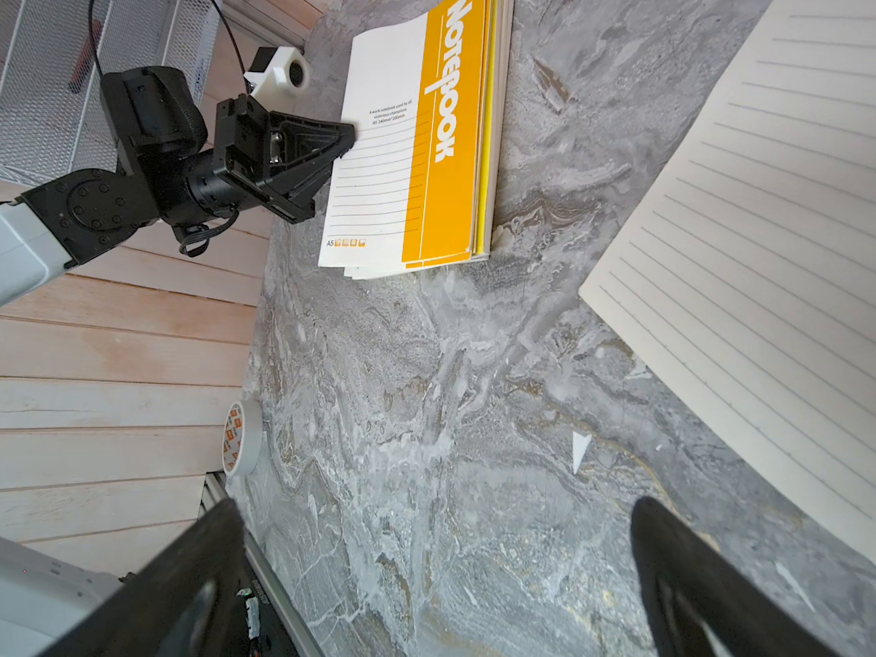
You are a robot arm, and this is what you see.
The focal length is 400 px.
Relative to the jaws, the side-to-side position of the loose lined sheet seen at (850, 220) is 15 cm to the right.
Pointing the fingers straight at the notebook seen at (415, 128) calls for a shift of 2 cm to the left and 6 cm up.
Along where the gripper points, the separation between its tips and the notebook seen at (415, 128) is 27 cm.
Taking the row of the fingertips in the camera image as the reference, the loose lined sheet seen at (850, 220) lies above it.
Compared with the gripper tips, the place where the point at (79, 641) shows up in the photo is lower.
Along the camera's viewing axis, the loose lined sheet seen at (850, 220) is 14 cm out.
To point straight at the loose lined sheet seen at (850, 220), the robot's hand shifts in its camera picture up.
